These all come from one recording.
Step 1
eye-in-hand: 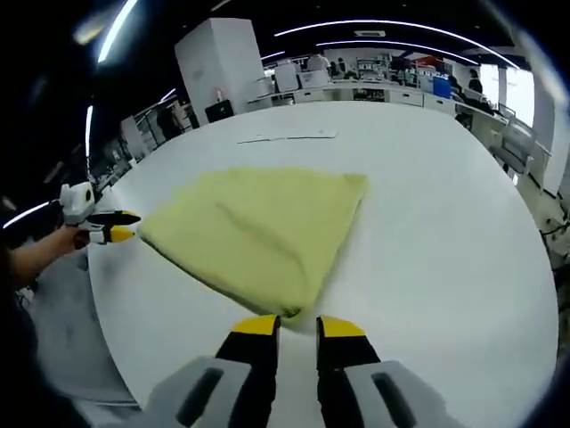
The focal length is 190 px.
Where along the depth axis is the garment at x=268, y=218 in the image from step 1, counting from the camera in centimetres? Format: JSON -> {"result_cm": 22.9}
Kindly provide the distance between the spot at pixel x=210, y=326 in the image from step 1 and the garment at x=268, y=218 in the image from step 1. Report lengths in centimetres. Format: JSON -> {"result_cm": 14.0}
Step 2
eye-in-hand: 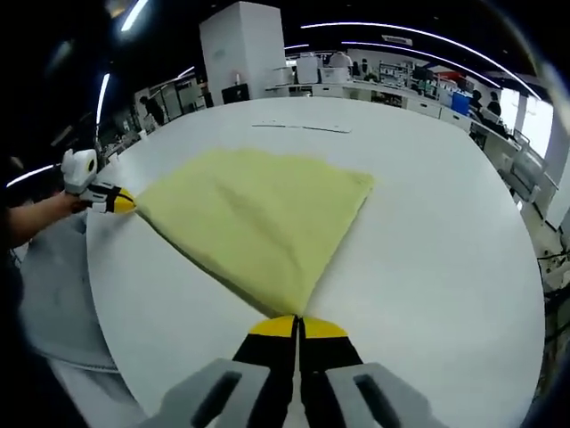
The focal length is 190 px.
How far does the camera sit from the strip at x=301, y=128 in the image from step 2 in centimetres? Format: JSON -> {"result_cm": 43.5}
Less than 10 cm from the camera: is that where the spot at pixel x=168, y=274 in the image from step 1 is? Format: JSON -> {"result": false}
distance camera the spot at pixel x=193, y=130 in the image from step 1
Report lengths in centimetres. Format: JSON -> {"result_cm": 124.1}
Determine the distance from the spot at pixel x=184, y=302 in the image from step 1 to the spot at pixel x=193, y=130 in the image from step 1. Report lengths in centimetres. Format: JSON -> {"result_cm": 157.2}
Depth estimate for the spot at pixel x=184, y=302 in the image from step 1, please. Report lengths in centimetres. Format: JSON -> {"result_cm": 16.4}
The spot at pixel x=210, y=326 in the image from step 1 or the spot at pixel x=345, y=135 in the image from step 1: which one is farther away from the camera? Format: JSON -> {"result": "spot at pixel x=345, y=135 in the image from step 1"}
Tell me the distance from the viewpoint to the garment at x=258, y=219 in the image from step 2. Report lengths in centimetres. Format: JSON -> {"result_cm": 19.1}
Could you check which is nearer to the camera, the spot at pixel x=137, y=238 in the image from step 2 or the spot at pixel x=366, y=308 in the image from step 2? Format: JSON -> {"result": "spot at pixel x=366, y=308 in the image from step 2"}
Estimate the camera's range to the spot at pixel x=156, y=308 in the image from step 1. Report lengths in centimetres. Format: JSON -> {"result_cm": 16.2}
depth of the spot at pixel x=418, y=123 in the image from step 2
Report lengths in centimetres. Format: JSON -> {"result_cm": 49.2}
